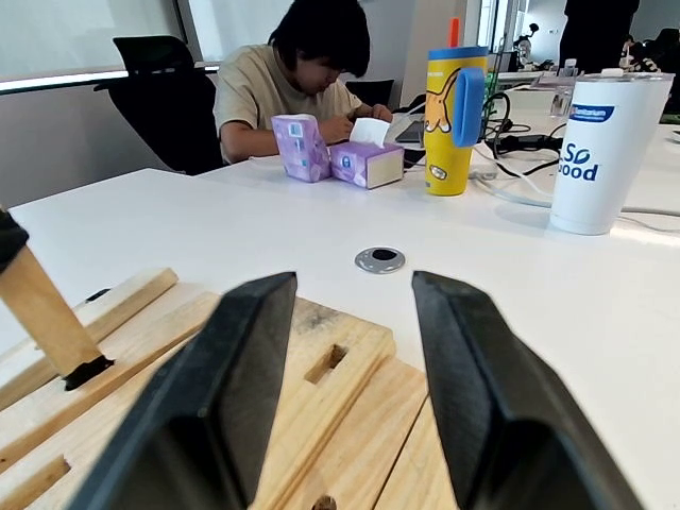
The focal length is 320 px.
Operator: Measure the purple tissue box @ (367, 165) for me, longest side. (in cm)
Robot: Approximately 14.1 cm
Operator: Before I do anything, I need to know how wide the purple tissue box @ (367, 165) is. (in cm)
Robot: Approximately 8.3 cm
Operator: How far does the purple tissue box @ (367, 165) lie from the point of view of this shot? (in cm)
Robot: Approximately 57.2 cm
